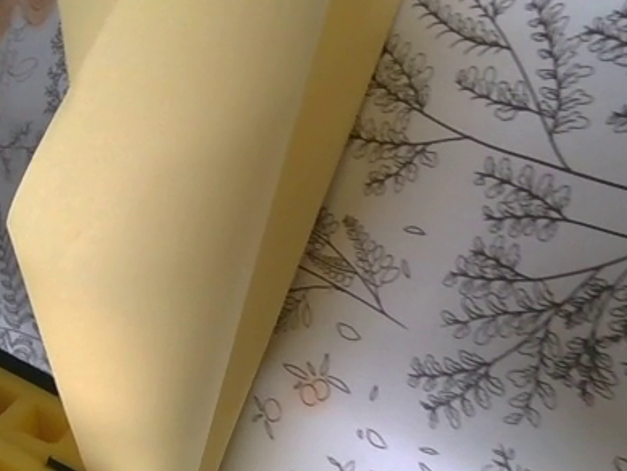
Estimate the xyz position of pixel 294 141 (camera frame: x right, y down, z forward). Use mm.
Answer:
(-4, -18, 120)

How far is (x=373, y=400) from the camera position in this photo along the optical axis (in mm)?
133

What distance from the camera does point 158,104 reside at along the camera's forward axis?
0.102 m

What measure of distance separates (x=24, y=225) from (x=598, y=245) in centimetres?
9.7

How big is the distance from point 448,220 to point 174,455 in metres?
0.072

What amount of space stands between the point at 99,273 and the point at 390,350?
6.1cm

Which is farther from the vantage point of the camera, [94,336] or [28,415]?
[28,415]

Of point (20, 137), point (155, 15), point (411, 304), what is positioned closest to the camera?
point (155, 15)

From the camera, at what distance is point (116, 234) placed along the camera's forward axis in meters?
0.106

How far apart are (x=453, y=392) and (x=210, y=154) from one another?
0.065 metres

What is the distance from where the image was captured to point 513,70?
0.392 ft

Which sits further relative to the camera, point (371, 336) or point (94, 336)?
point (371, 336)

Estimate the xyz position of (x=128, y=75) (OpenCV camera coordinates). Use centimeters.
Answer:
(-2.9, -2.5, 10.1)

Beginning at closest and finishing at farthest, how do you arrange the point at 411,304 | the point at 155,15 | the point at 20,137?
the point at 155,15 < the point at 411,304 < the point at 20,137

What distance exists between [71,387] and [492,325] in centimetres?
8.0

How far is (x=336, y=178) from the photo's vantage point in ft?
0.475

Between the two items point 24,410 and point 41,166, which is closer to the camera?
point 41,166

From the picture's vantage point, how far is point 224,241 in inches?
4.43

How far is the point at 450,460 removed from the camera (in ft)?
0.395

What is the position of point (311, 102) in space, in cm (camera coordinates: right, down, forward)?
(0.0, -2.6, 12.3)

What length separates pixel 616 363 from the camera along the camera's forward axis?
0.103 m

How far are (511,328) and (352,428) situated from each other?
0.142ft

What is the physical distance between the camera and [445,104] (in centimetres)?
12.8
